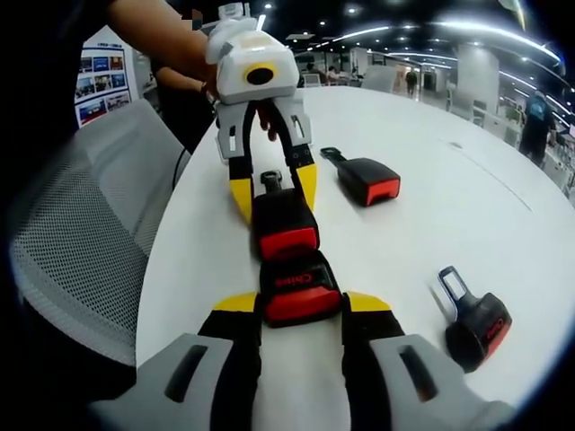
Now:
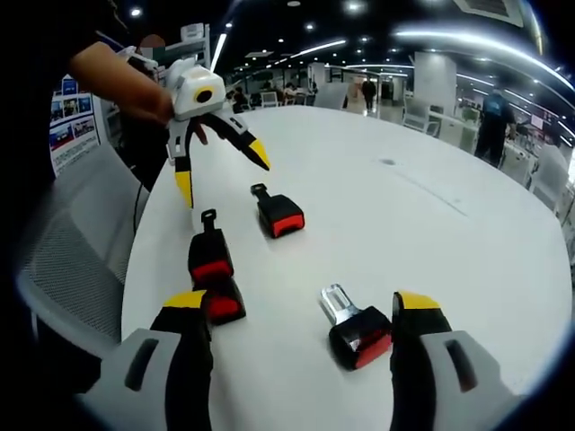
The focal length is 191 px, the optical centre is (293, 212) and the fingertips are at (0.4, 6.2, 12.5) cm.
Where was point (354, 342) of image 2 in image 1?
[479, 334]
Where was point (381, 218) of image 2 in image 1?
[467, 199]
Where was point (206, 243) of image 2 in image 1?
[276, 206]
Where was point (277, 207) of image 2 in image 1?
[368, 170]
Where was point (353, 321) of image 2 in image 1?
[476, 310]
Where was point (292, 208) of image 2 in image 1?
[386, 172]
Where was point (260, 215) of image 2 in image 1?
[341, 178]
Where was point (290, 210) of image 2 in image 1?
[385, 174]
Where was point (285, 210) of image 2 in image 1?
[379, 174]
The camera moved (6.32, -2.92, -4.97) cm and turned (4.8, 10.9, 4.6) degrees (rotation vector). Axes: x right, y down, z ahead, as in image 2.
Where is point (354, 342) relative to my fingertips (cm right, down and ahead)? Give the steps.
In image 1: (479, 334)
Lens distortion: too large to triangulate
Estimated depth ≈ 11.4 cm
Right of the camera ≈ 4.6 cm
Down from the camera ≈ 9.8 cm
From the fingertips = (right, down, depth) - fingertips = (4.6, 9.8, 11.4) - (0.4, 6.2, 12.5) = (4.2, 3.6, -1.1) cm
Between the fingers? no
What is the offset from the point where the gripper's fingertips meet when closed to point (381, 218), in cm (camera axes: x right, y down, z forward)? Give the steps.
In image 1: (467, 199)
Lens distortion: too large to triangulate
Estimated depth ≈ 27.7 cm
Right of the camera ≈ 13.8 cm
Down from the camera ≈ 1.0 cm
From the fingertips = (right, down, depth) - fingertips = (13.8, 1.0, 27.7) - (0.4, 6.2, 12.5) = (13.4, -5.2, 15.2) cm
Between the fingers? no
